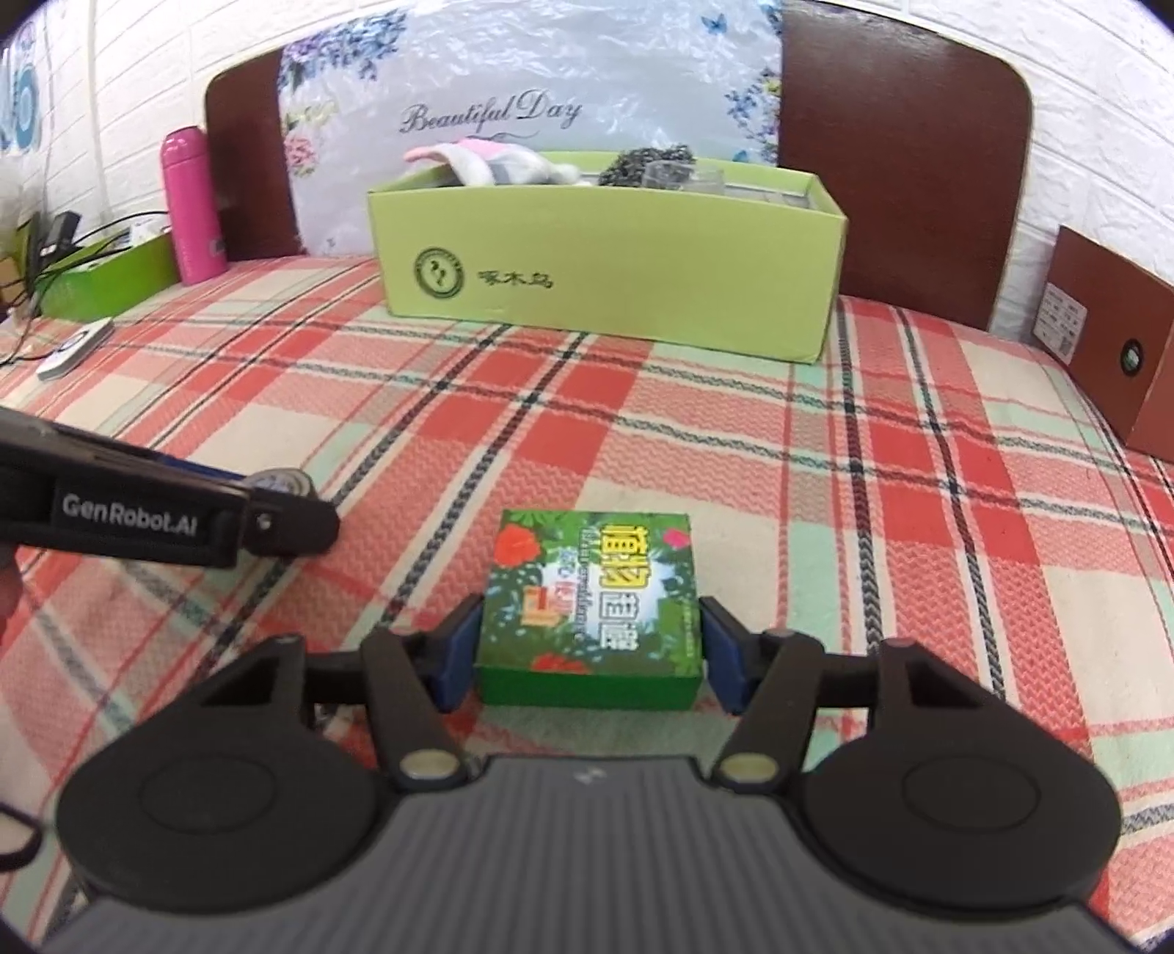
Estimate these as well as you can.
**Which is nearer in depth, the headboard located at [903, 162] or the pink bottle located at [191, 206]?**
the headboard

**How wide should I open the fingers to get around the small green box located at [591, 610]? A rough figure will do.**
0.05 metres

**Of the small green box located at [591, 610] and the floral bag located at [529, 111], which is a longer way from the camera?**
the floral bag

